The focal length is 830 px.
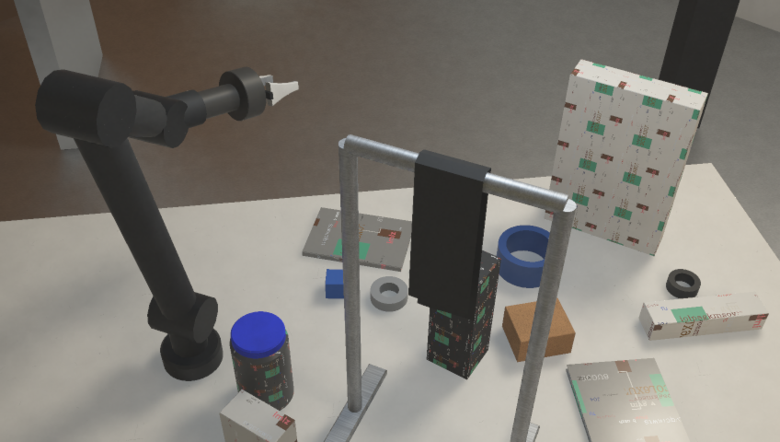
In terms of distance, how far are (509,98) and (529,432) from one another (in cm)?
190.4

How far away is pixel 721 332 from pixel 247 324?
0.74 metres

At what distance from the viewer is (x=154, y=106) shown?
1077mm

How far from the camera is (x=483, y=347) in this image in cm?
124.6

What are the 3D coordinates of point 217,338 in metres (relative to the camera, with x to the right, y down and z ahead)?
(-0.258, 0.175, 1.244)

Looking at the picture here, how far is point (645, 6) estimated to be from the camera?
341.5 cm

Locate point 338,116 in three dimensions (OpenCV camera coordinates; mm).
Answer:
(-172, -352, 2808)

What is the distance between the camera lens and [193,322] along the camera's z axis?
1149mm

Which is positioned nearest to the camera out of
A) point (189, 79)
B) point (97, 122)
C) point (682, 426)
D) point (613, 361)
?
point (97, 122)

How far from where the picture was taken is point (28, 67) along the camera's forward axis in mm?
3012

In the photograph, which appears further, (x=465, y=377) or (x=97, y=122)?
(x=465, y=377)

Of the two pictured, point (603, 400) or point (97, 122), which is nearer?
point (97, 122)

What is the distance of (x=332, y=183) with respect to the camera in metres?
2.54

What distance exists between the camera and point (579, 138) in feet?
4.48

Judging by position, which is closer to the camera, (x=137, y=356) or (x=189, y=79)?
(x=137, y=356)

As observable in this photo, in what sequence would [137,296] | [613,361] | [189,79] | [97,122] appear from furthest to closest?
[189,79] → [137,296] → [613,361] → [97,122]

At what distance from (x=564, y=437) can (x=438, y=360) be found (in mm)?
213

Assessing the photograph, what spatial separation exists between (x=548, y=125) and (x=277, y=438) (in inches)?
76.67

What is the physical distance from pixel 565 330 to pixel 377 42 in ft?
6.97

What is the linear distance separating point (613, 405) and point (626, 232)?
35.5 centimetres

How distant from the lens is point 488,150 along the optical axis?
2677 millimetres

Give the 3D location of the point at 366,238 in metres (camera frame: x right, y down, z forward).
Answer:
(-0.041, 0.030, 1.449)

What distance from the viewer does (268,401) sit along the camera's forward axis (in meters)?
1.16
